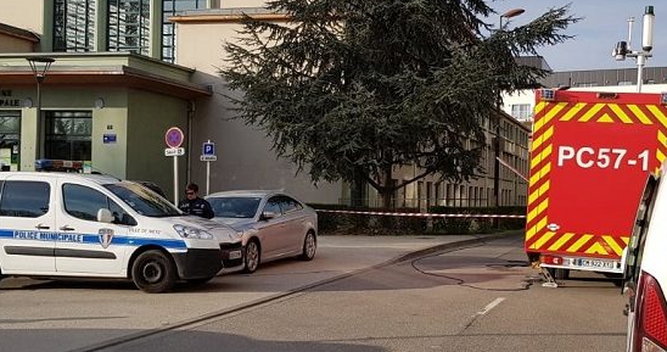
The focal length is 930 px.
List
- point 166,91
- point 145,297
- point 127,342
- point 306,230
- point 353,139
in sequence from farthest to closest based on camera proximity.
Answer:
point 166,91 > point 353,139 > point 306,230 > point 145,297 > point 127,342

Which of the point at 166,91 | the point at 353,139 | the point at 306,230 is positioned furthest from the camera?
the point at 166,91

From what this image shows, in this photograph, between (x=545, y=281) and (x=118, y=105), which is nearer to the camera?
(x=545, y=281)

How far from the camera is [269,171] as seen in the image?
1565 inches

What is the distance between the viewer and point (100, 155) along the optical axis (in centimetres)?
3533

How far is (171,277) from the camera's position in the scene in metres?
13.4

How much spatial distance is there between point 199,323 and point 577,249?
5987mm

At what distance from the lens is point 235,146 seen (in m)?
40.2

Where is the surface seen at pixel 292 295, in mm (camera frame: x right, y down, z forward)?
(-596, 1756, 13730)

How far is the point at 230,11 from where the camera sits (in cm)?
4084

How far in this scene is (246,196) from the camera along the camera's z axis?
18.2m

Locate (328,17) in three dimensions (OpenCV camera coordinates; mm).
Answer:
(-189, -5669, 33354)

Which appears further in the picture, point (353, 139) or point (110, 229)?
point (353, 139)

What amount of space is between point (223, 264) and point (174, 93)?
25091mm

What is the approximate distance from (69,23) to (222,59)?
1306 centimetres

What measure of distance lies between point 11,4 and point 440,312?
42936mm

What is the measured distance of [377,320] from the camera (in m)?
11.1

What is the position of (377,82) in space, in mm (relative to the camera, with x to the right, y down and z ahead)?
(1532, -3224, 31920)

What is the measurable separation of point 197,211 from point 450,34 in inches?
754

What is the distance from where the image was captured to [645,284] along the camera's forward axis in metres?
3.18

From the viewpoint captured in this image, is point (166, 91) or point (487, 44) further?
point (166, 91)

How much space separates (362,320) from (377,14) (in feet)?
72.9

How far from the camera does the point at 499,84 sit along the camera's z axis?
3166cm
